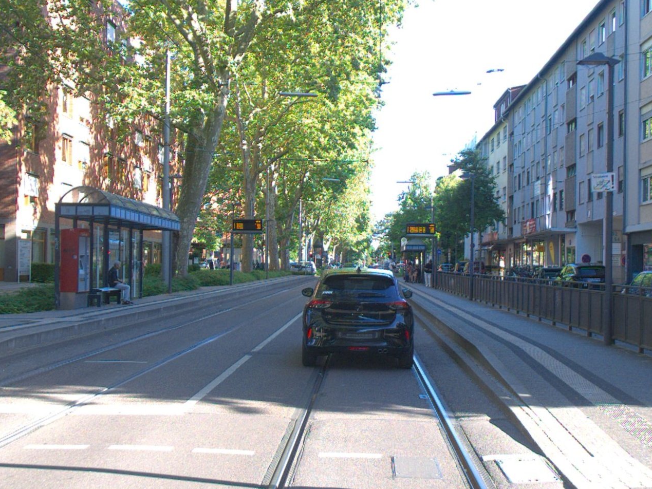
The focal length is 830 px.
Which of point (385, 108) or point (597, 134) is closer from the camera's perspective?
point (597, 134)

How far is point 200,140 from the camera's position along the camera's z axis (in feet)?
121

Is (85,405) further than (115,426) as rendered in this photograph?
Yes

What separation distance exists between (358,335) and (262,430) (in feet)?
13.3

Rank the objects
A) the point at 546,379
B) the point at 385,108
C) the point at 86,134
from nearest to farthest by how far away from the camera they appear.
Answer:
the point at 546,379 < the point at 86,134 < the point at 385,108

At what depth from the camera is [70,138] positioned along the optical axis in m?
54.9

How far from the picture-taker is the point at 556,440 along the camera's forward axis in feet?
23.0

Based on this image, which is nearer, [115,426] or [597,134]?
[115,426]

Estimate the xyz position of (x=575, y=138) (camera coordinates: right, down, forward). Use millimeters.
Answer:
(15672, -6346, 52020)

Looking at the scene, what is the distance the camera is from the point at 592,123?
159 ft

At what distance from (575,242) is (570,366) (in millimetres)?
43380

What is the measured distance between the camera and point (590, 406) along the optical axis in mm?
8245

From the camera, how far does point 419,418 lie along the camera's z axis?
836 cm

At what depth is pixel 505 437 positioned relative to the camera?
7328 mm

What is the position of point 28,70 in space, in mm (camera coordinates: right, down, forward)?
(-13934, -7775, 39293)

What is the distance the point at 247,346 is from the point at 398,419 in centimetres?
717

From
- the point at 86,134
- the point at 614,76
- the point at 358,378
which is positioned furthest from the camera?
the point at 86,134

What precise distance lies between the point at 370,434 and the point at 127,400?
3098 mm

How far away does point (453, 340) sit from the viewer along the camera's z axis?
1517 centimetres

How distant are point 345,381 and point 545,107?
54151 millimetres

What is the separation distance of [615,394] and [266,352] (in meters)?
6.79

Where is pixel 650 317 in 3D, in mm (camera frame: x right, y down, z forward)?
(4824, 1030, 12229)

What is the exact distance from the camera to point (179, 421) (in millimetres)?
8002
